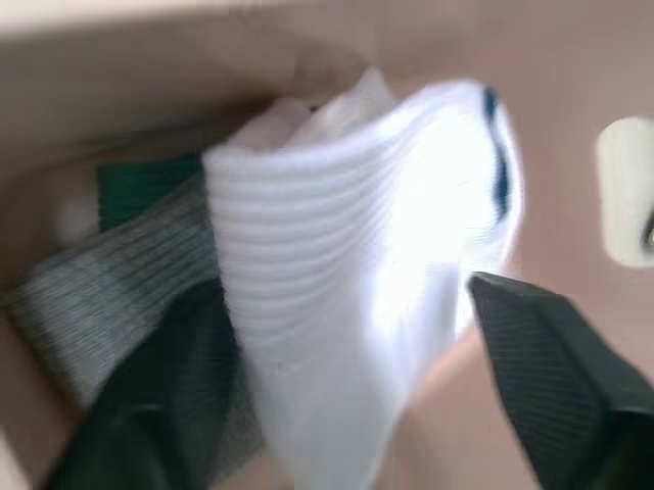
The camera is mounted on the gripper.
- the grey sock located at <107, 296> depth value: 8.1 centimeters
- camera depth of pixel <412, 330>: 11.1 centimeters
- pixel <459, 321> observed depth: 12.0 centimeters
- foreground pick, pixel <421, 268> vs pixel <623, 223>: Pixel <421, 268>
